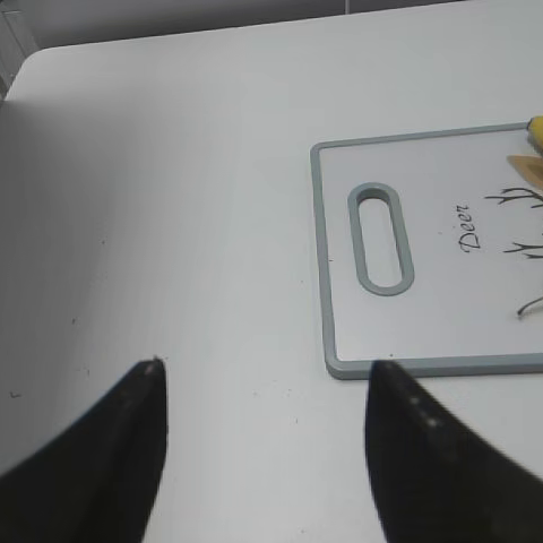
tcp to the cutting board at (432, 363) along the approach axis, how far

7.9 in ahead.

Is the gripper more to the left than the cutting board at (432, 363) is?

Yes.

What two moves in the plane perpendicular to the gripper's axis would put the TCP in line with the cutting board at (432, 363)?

Move 4.3 in to the right and 4.6 in down.

